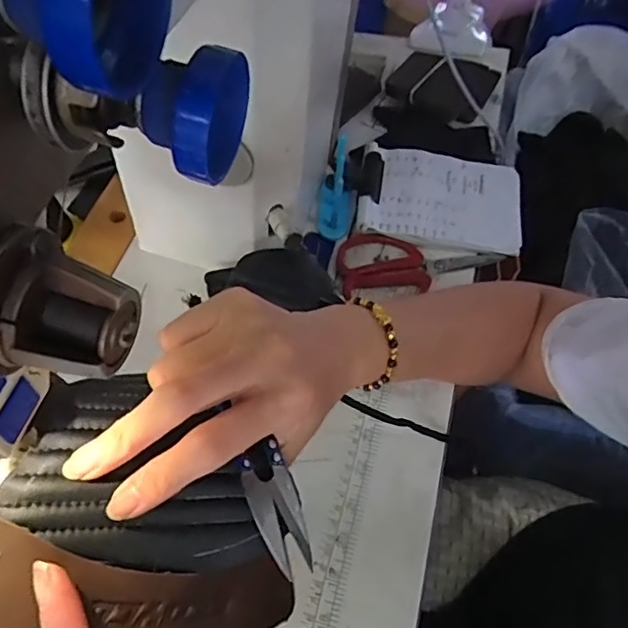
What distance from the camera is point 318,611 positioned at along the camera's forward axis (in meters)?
0.352

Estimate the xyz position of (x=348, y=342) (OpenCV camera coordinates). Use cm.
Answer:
(1.8, 1.5, 29.4)

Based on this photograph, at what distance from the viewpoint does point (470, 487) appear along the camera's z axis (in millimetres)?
586

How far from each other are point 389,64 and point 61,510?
1.926ft

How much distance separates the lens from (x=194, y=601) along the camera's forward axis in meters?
0.225

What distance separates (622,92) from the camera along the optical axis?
78.1 centimetres

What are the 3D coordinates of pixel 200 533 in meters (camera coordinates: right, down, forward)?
(-0.046, 0.089, 0.228)

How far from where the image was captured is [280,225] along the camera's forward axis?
41.4 cm

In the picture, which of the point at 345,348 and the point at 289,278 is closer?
the point at 345,348

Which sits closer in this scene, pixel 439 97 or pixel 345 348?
pixel 345 348

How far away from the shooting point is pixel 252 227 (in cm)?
42.4

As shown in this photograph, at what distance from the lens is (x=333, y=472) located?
1.320 feet

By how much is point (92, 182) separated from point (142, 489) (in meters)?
0.410

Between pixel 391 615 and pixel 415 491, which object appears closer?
pixel 391 615

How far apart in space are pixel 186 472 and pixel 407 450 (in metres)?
0.233

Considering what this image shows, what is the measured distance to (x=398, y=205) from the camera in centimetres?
50.6

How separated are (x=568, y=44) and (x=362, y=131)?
0.351m

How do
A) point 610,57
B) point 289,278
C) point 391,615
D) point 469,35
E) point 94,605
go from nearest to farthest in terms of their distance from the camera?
point 94,605
point 391,615
point 289,278
point 469,35
point 610,57

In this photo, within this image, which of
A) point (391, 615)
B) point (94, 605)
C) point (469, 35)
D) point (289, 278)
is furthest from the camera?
point (469, 35)

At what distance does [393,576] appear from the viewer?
14.12 inches

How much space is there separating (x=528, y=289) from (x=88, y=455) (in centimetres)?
32.7

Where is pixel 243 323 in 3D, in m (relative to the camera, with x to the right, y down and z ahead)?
(-0.030, 0.004, 0.241)

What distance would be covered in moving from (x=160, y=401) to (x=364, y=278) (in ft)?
0.977
